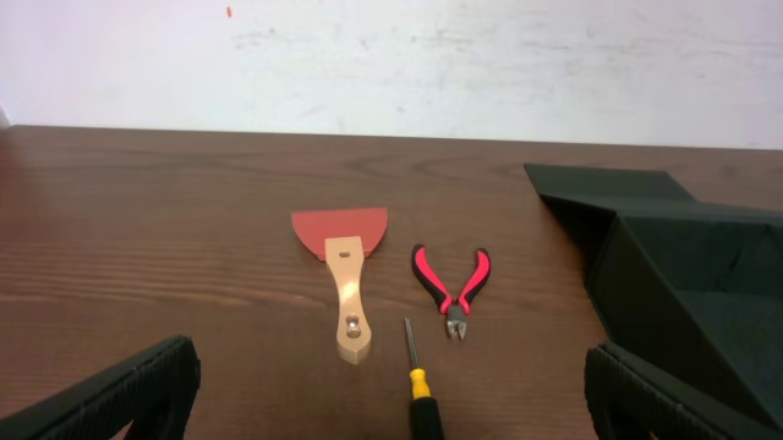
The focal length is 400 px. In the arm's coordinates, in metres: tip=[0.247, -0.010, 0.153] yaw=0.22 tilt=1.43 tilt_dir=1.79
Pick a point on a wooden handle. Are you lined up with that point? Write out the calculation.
Wooden handle: pixel (344, 248)
Spot straight below the gripper: below the picture
Offset right in the picture: about -0.040 m
Offset up in the picture: about 0.227 m
Picture right, in the arm's axes = (cos(yaw), sin(yaw)) = (cos(0.22), sin(0.22)) = (0.976, 0.218)
Picture up, in the arm's axes = (-sin(yaw), cos(yaw)) = (-0.218, 0.976)
Move = offset right * picture right + offset up * picture up = -0.040 * (0.976, 0.218) + 0.227 * (-0.218, 0.976) = (-0.089, 0.213) m
Goal = tip + move = (0.247, -0.010) + (-0.089, 0.213) = (0.158, 0.203) m
Distance to move = sqrt((-0.089)^2 + 0.213^2) = 0.231 m
Lined up (within 0.02 m)? 0.231 >= 0.02, so no
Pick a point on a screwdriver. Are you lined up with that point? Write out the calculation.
Screwdriver: pixel (425, 416)
Spot straight below the gripper: below the picture
Offset right in the picture: about 0.025 m
Offset up in the picture: about 0.072 m
Picture right, in the arm's axes = (cos(yaw), sin(yaw)) = (cos(0.22), sin(0.22)) = (0.976, 0.218)
Picture up, in the arm's axes = (-sin(yaw), cos(yaw)) = (-0.218, 0.976)
Move = offset right * picture right + offset up * picture up = 0.025 * (0.976, 0.218) + 0.072 * (-0.218, 0.976) = (0.009, 0.076) m
Goal = tip + move = (0.247, -0.010) + (0.009, 0.076) = (0.256, 0.066) m
Distance to move = sqrt(0.009^2 + 0.076^2) = 0.077 m
Lined up (within 0.02 m)? 0.077 >= 0.02, so no
